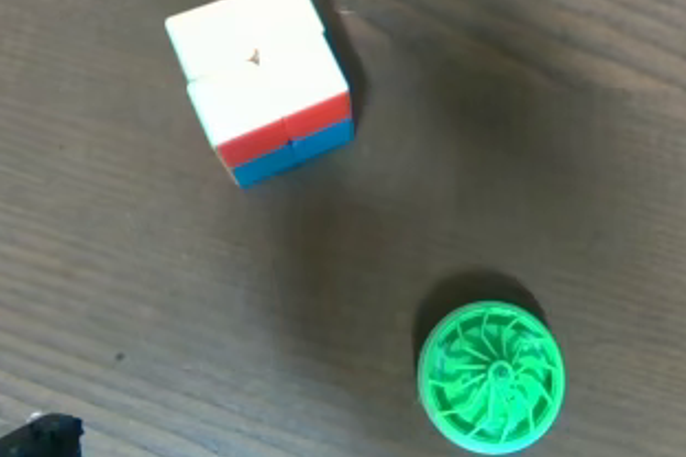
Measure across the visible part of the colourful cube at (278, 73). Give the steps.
Physical size ≈ 4.8 cm
Opposite edges: (196, 107), (330, 52)
Size in the image = sqrt((330 - 196)^2 + (107 - 52)^2) = 145 px
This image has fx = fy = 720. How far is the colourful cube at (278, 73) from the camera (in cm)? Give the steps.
Distance = focal length * physical size / size in the image = 720 * 4.8 / 145 = 23.8 cm
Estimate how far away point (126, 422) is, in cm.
25.4
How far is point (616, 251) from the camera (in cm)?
28.9
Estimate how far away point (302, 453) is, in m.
0.257
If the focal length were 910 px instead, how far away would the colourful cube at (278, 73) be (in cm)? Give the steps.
Distance = focal length * physical size / size in the image = 910 * 4.8 / 145 = 30.1 cm
